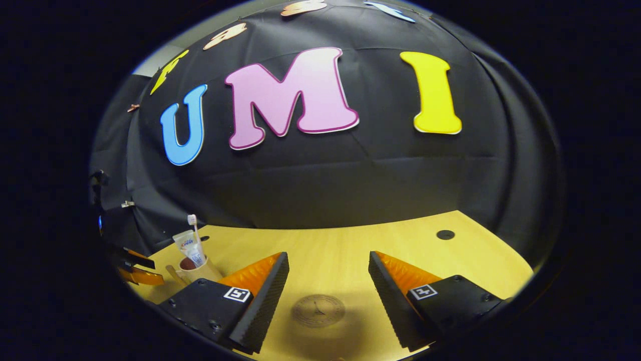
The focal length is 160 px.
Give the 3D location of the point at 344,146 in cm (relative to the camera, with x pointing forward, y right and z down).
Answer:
(38.8, 5.8, -11.0)

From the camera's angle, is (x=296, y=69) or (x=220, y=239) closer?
(x=296, y=69)

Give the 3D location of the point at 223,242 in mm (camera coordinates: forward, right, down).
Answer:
(443, -333, 221)

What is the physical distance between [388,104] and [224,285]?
0.46 metres

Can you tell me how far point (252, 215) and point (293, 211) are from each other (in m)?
0.16

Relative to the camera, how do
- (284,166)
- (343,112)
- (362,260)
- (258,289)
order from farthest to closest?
(284,166), (343,112), (362,260), (258,289)

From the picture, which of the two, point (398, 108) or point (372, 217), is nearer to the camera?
point (398, 108)

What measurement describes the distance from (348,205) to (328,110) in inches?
11.60

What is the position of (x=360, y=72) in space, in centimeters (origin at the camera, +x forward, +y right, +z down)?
(31.1, 10.2, -32.9)

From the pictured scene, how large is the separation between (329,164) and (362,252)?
0.859ft

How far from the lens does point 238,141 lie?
0.41 meters

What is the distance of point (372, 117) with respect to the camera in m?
0.35

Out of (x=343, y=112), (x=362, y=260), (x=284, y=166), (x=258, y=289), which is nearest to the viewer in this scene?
(x=258, y=289)

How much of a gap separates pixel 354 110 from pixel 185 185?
713 mm

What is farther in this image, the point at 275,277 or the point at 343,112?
the point at 343,112

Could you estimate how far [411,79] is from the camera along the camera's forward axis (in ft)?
0.96

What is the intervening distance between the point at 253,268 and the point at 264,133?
38.2 cm

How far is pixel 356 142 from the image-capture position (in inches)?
14.97

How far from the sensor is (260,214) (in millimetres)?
503

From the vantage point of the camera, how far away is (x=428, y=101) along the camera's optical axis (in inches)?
12.01

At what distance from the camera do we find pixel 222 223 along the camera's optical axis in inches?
21.78

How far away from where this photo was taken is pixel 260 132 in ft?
1.29

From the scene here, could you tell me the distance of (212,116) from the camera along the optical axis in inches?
15.04
